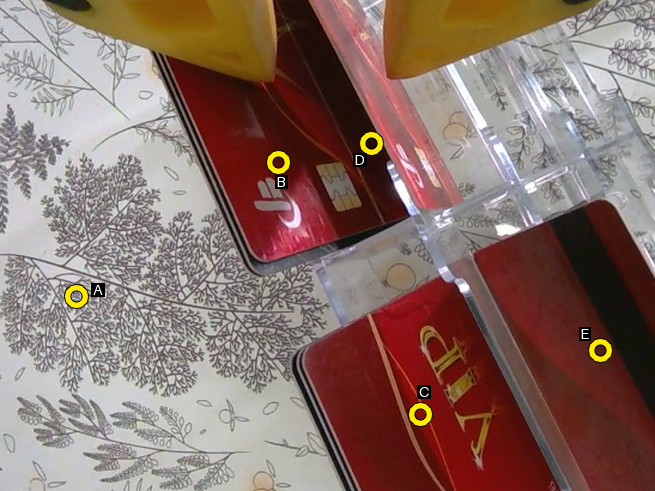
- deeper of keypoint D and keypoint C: keypoint D
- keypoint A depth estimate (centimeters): 21
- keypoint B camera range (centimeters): 9
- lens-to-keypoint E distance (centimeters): 10
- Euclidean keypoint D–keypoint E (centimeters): 7
